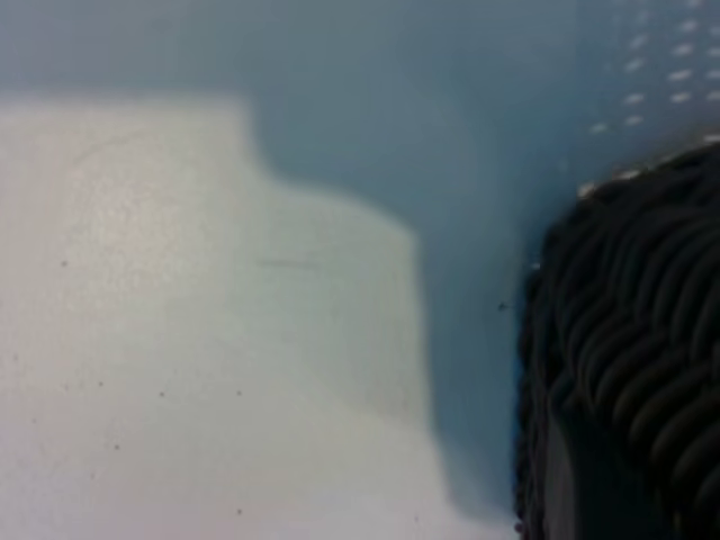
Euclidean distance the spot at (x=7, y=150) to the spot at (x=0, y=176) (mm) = 6
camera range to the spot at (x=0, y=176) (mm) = 111
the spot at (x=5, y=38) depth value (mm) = 100
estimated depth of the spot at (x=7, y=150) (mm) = 109
